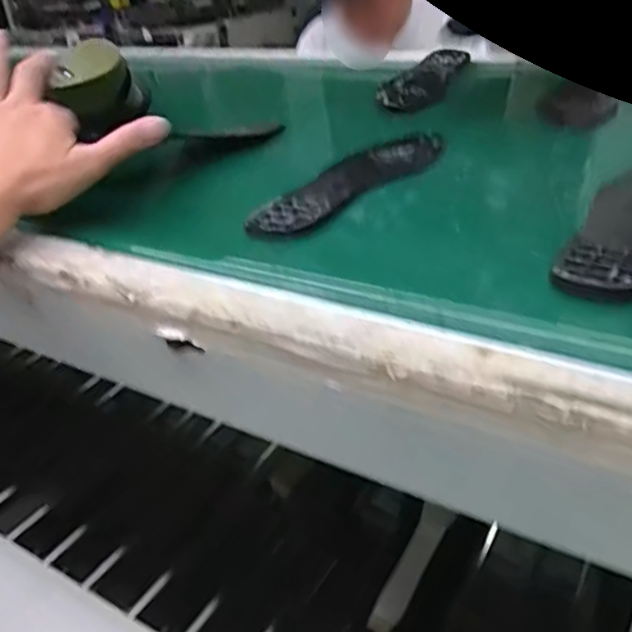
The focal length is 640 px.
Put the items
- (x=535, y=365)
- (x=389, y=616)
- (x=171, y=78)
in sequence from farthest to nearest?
(x=171, y=78) → (x=389, y=616) → (x=535, y=365)

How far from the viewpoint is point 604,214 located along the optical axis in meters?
0.449

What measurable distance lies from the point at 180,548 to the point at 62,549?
5.37 inches

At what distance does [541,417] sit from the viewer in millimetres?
273

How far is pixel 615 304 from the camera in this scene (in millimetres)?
349

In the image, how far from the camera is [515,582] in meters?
0.571

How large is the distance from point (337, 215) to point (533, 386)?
0.245 m

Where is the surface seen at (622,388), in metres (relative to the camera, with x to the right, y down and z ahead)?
(0.133, 0.031, 0.276)

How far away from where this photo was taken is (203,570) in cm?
66.4

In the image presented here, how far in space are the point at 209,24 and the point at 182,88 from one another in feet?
4.161

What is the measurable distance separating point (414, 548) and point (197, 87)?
2.775 ft

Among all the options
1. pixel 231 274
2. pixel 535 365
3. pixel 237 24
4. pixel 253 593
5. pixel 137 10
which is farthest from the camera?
pixel 137 10

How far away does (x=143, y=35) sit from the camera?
2.424 m

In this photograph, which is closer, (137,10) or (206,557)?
(206,557)

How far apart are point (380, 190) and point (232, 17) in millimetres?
1952

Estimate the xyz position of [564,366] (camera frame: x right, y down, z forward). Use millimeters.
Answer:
(115, 23, 295)

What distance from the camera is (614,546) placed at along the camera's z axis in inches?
11.16

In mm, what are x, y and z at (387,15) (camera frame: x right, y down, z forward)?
(160, -669, 1422)

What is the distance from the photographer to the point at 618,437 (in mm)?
258

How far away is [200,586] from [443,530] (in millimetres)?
256

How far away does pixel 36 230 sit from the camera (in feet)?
1.515

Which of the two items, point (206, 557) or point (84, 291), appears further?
point (206, 557)

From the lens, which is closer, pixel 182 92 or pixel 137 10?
pixel 182 92
